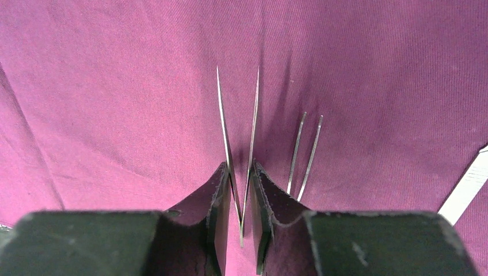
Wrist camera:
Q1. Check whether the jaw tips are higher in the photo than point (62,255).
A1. Yes.

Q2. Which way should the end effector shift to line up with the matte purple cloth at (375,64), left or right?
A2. The matte purple cloth at (375,64)? right.

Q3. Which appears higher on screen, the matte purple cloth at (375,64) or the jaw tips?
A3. The matte purple cloth at (375,64) is higher in the shot.

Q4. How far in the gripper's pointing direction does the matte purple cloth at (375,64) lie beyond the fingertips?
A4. Around 1.1 cm forward.

